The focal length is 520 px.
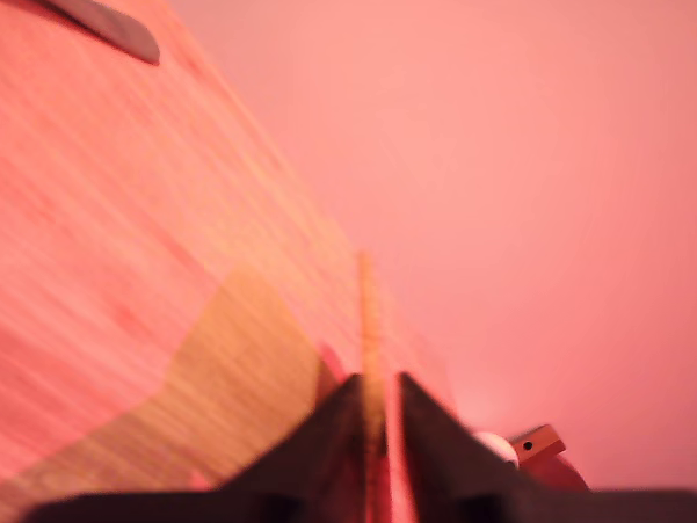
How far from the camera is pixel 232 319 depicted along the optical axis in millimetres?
192

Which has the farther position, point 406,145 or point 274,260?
point 406,145

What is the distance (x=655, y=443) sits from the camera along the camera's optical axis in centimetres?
69.6

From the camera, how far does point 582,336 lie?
22.51 inches

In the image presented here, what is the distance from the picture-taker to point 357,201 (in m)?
0.46

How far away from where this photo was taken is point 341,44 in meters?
0.38

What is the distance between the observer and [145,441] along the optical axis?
129 millimetres

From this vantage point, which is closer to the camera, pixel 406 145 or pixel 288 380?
pixel 288 380

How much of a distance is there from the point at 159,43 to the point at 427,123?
0.719 ft

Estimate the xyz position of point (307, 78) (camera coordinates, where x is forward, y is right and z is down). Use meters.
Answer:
(0.397, -0.030, -0.136)

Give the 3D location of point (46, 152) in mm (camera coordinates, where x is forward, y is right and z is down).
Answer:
(152, -85, -31)

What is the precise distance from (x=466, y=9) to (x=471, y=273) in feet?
0.78

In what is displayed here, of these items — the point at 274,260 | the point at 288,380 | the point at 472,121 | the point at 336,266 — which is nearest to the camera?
the point at 288,380

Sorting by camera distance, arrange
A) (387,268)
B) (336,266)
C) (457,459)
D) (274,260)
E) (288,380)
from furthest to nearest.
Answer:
(387,268)
(336,266)
(274,260)
(288,380)
(457,459)

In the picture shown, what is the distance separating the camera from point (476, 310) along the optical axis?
0.54m

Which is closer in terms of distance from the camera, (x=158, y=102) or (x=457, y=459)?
(x=457, y=459)

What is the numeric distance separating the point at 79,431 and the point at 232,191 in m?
0.16

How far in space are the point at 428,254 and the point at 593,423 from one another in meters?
0.36

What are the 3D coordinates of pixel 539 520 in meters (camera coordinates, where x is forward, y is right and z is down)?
(0.052, 0.019, 0.026)

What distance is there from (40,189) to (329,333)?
0.16m

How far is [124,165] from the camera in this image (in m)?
0.18

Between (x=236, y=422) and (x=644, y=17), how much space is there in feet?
1.32

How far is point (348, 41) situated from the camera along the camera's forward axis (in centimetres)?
38.2
